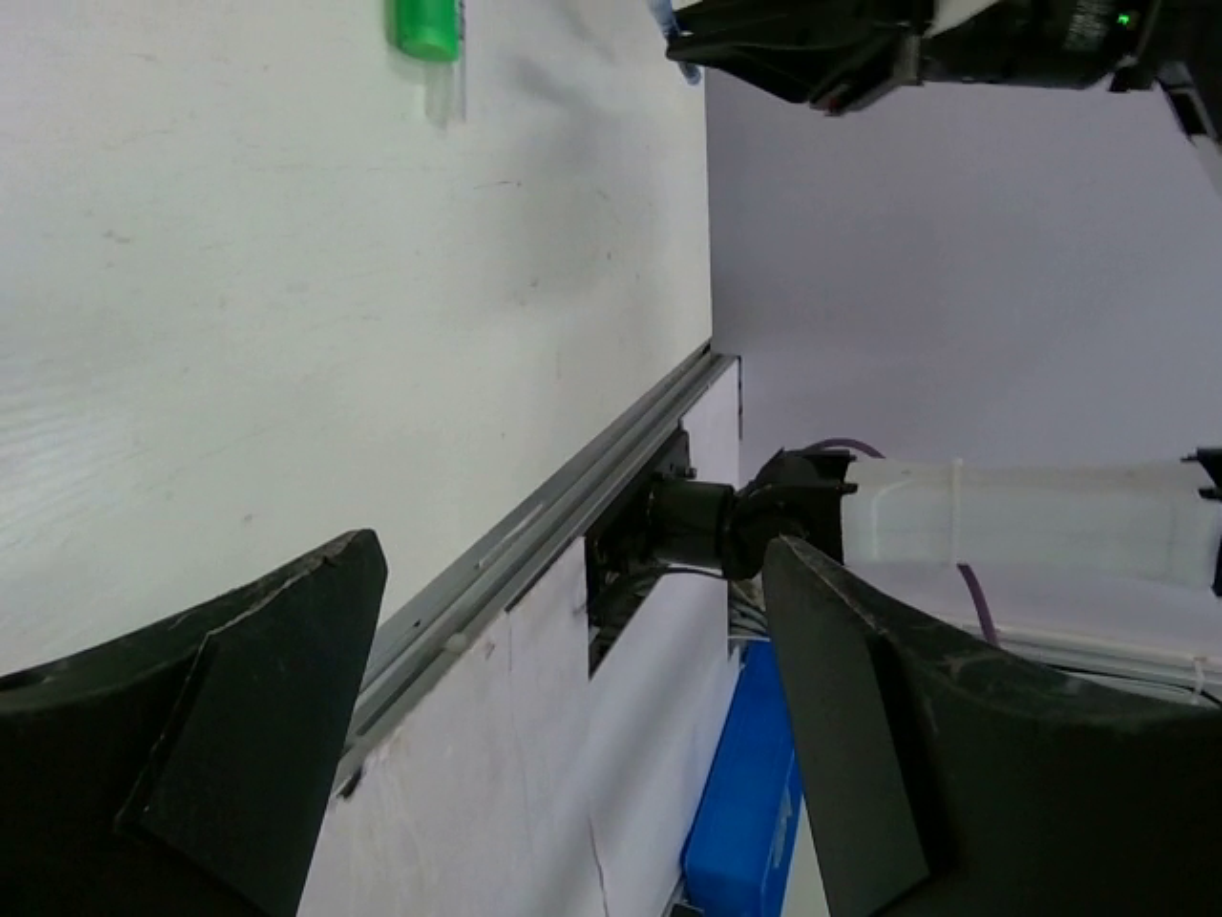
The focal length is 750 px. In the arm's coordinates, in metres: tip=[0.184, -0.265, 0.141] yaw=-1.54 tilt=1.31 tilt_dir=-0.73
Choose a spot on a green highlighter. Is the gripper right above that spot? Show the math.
Green highlighter: at (426, 39)
Where the gripper would land: (135, 510)
Error right in the image ≈ 0.106 m
Error up in the image ≈ 0.157 m
Image right, in the arm's axes = (cos(yaw), sin(yaw)) = (cos(-1.54), sin(-1.54)) = (0.031, -1.000)
Image up, in the arm's axes = (-sin(yaw), cos(yaw)) = (1.000, 0.031)
Move = error right * image right + error up * image up = 0.106 * (0.031, -1.000) + 0.157 * (1.000, 0.031) = (0.160, -0.101) m
Target = tip + move = (0.184, -0.265) + (0.160, -0.101) = (0.344, -0.366) m
Length of the move = sqrt(0.160^2 + (-0.101)^2) = 0.189 m
Lined up (within 0.02 m)? 0.189 >= 0.02, so no
